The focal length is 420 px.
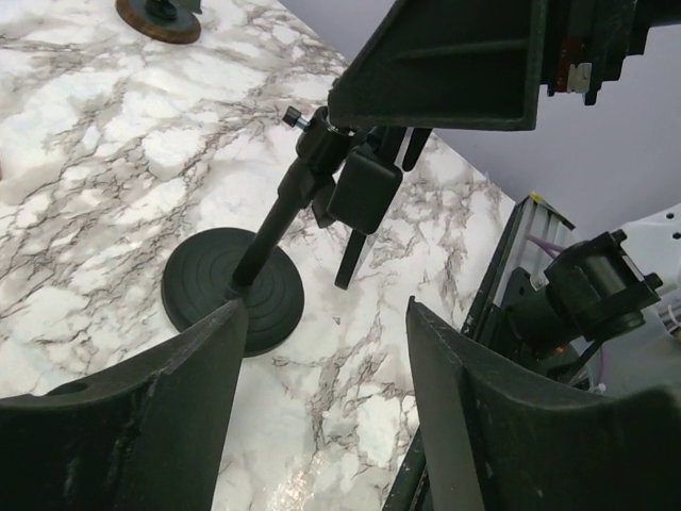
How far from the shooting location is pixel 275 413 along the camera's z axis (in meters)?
0.30

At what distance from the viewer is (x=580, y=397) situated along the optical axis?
6.6cm

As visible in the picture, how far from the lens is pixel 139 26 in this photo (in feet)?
1.52

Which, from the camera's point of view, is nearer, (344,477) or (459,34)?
(459,34)

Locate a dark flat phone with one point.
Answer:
(352, 259)

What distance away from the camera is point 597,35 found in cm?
12.9

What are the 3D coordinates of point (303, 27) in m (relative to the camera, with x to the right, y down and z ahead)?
(-0.063, -0.372, 0.659)

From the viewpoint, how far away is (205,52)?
0.50 m

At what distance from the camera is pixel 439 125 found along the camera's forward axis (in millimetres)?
145

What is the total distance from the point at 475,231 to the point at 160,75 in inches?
16.55

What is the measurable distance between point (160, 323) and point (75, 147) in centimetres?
17.3

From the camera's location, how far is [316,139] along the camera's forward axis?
212 millimetres

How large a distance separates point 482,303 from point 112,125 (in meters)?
0.42

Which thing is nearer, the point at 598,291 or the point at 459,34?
the point at 459,34

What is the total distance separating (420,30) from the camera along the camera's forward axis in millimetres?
135

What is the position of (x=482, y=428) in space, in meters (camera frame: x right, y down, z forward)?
(0.024, 0.029, 0.071)

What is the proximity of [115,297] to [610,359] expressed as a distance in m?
0.57

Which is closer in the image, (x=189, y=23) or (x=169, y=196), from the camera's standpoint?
(x=169, y=196)
